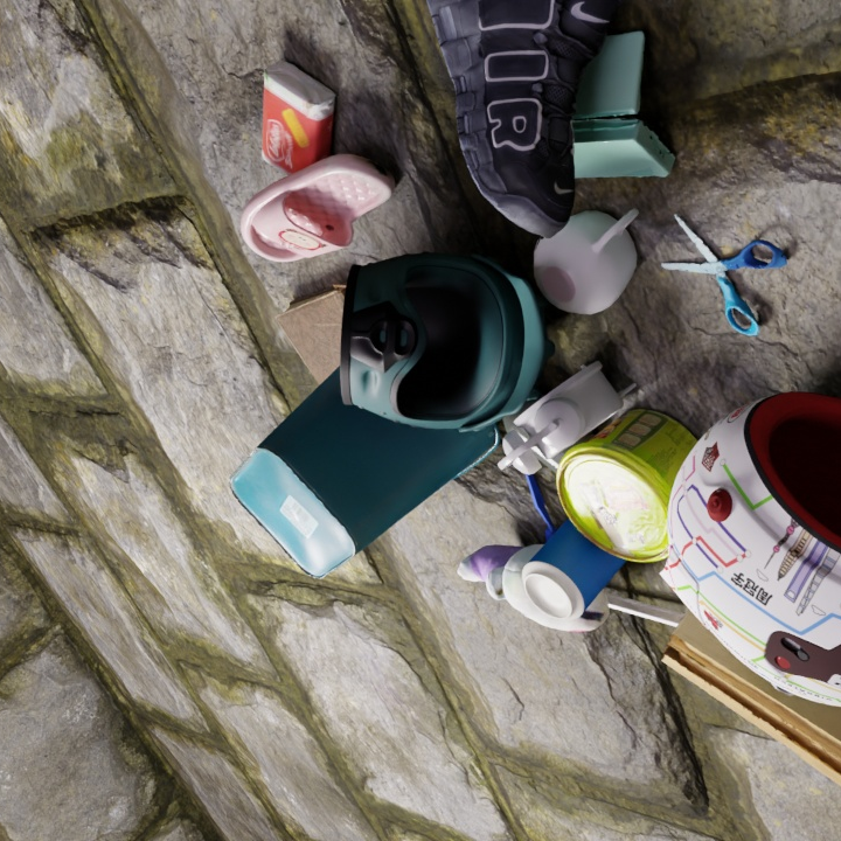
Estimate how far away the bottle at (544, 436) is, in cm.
115.9
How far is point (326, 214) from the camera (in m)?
1.121
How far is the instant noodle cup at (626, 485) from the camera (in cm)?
108.8
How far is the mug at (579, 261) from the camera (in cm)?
96.7
